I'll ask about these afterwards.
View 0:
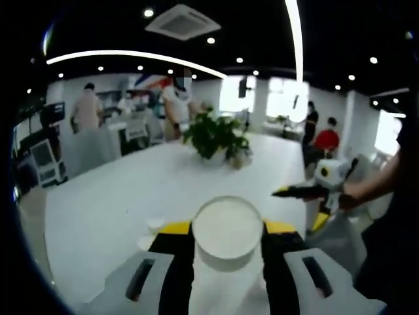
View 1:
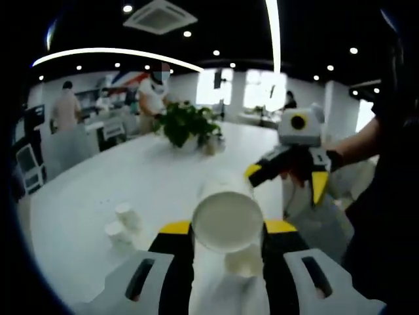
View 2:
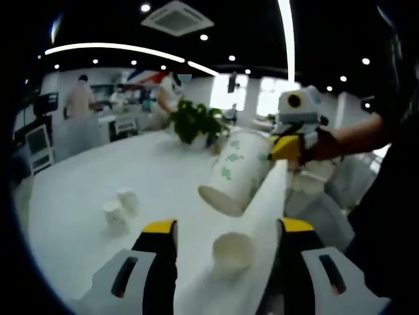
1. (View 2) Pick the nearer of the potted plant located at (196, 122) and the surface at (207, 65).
potted plant located at (196, 122)
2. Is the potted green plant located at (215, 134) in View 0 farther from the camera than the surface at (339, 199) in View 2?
nope
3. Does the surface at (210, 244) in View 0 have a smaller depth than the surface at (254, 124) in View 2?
yep
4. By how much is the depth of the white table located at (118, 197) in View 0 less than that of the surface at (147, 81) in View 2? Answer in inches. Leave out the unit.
141.9
